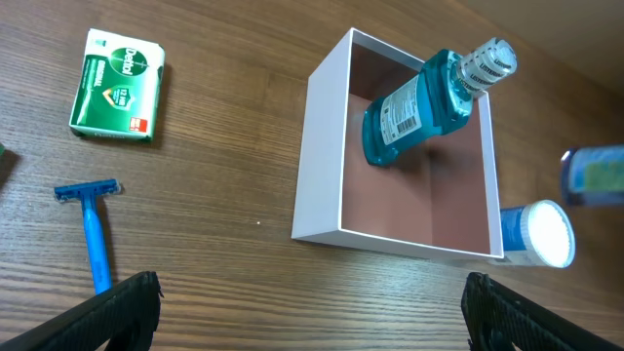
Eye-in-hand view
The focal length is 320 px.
To bring the fingertips to the green box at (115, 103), the gripper must move 15 cm to the left, 1 cm up and 18 cm forward.
In the photo, the blue razor is found to the left of the gripper.
Ignoring sideways offset, the blue razor is ahead of the fingertips along the tool axis by 14 cm.
